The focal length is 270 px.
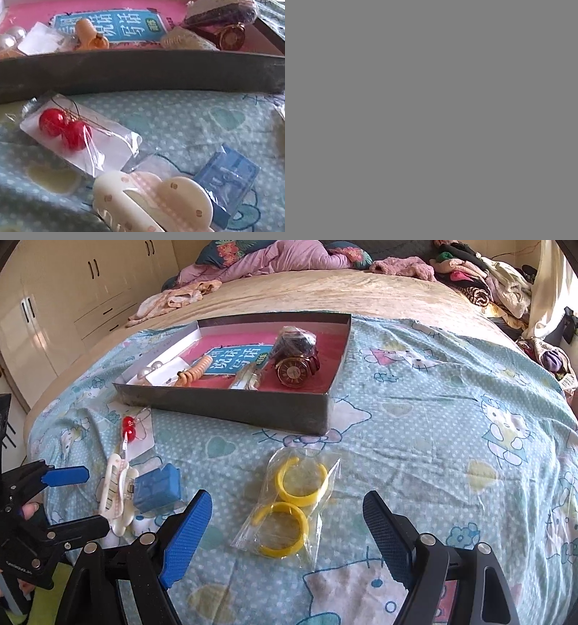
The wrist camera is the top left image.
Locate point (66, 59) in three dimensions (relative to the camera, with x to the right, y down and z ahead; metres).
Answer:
(-0.049, -0.038, 0.170)

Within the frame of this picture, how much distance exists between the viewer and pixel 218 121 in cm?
19.3

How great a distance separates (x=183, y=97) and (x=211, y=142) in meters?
0.04

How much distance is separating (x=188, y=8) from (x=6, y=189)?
0.789 feet

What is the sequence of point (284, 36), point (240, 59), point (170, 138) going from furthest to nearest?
point (284, 36) → point (240, 59) → point (170, 138)

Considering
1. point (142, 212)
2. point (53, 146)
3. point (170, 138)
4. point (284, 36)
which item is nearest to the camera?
point (142, 212)

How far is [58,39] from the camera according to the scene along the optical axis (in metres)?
0.23

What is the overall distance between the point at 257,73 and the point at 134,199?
15.8 cm

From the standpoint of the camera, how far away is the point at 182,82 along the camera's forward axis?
0.682 ft

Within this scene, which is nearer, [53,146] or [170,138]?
[53,146]

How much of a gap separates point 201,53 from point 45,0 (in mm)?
254

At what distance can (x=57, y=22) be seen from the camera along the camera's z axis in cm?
28.3

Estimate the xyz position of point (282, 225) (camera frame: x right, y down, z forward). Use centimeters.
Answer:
(8.8, 6.5, 14.2)

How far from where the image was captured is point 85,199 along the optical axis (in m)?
0.14

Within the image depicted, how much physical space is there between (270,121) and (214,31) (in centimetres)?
10.7

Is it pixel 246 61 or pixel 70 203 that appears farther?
pixel 246 61

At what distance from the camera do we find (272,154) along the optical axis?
0.18 m

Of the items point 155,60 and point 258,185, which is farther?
point 155,60

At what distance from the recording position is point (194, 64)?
19.6 centimetres

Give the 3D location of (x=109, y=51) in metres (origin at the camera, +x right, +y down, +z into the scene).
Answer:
(-0.021, -0.043, 0.172)

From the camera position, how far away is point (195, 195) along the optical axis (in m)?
0.12

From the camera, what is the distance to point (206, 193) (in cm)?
12.1
